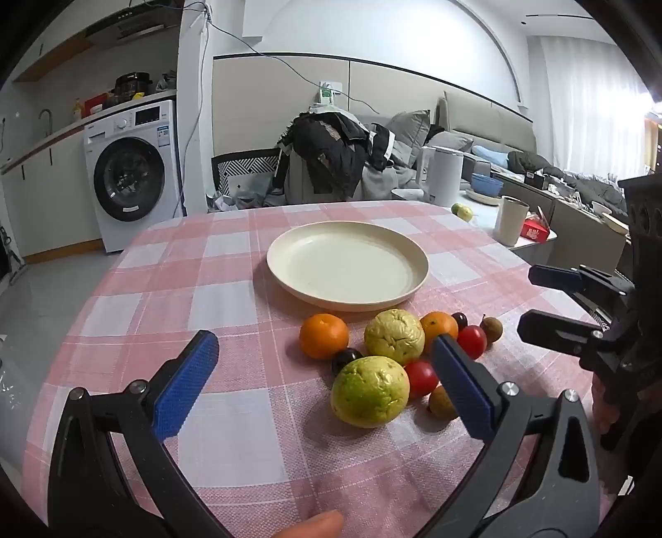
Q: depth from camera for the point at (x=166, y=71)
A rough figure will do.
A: Approximately 1.1 meters.
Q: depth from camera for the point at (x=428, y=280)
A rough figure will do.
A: Approximately 0.3 meters.
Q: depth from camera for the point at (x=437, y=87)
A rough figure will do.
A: Approximately 1.9 meters.
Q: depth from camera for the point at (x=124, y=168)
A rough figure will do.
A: Approximately 1.1 meters.
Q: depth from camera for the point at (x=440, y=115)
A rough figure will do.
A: Approximately 2.0 meters.
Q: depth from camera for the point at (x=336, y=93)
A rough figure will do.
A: Approximately 1.7 meters.
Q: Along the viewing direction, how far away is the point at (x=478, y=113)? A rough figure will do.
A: Approximately 2.0 meters.
